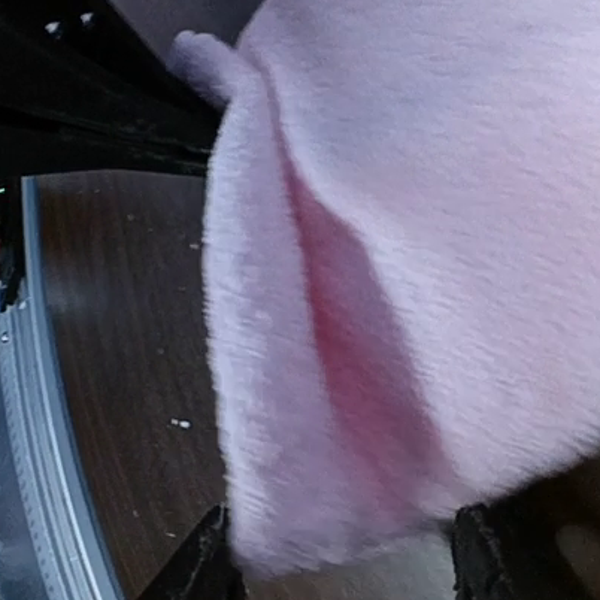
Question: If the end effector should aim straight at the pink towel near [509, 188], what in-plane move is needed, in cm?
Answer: 2.8 cm right and 6.4 cm up

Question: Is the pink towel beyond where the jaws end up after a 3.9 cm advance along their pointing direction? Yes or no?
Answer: no

